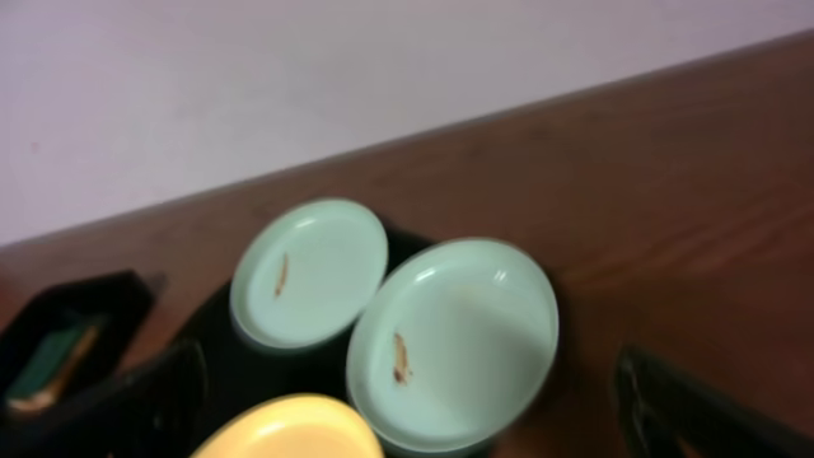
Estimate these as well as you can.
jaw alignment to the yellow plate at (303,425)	left by 85 mm, then down by 224 mm
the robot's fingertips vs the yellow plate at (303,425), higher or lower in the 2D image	higher
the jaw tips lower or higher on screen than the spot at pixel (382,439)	higher
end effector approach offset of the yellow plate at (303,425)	173 mm
